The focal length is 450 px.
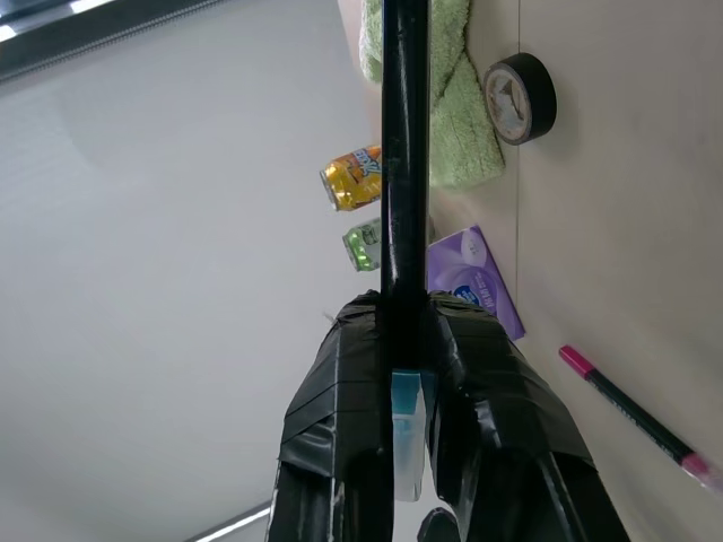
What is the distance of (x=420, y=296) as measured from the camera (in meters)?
0.092

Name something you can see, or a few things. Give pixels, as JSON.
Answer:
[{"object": "blue pen", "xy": [407, 440]}]

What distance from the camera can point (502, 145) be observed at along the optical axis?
0.307 meters

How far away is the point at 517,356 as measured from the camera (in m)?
0.070

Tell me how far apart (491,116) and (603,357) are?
175 millimetres

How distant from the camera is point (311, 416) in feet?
0.202

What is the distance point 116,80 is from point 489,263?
591 mm

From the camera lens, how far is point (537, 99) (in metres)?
0.236

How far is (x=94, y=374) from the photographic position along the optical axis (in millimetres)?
847

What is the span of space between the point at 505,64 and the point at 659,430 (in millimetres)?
227

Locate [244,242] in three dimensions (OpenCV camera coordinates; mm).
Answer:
(-201, -53, 810)

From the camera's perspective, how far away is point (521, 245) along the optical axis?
344 millimetres

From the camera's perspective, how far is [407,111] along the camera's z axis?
84mm

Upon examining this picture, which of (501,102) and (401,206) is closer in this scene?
(401,206)

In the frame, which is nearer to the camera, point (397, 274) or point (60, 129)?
point (397, 274)

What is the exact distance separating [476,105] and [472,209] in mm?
117

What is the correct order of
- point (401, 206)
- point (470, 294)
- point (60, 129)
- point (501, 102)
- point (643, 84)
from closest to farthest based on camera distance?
point (401, 206) → point (643, 84) → point (501, 102) → point (470, 294) → point (60, 129)

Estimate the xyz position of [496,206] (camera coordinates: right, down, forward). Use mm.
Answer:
(112, -52, 355)
